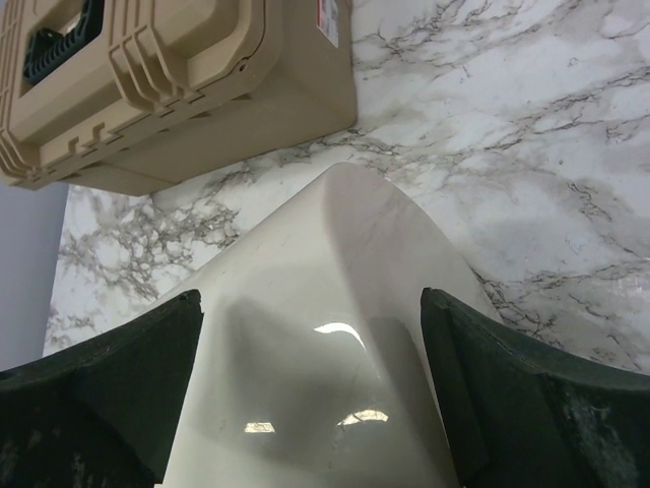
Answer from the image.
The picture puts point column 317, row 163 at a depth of 46 centimetres.
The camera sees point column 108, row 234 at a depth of 70 centimetres.
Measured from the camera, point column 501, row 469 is 8 centimetres away.
